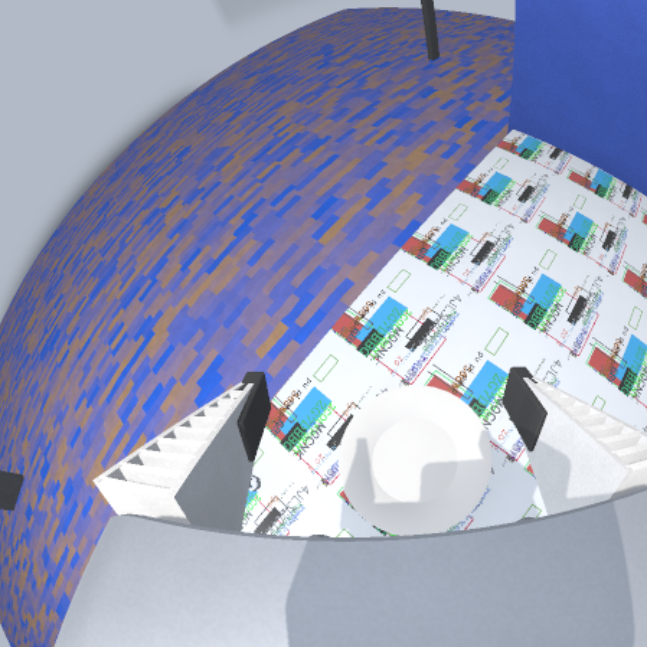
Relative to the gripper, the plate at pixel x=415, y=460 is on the right.
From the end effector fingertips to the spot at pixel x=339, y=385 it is 31.5 cm.
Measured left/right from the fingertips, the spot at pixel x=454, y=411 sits 9.7 cm right.
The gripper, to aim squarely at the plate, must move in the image down.
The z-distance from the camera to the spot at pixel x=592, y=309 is 38.9 cm.
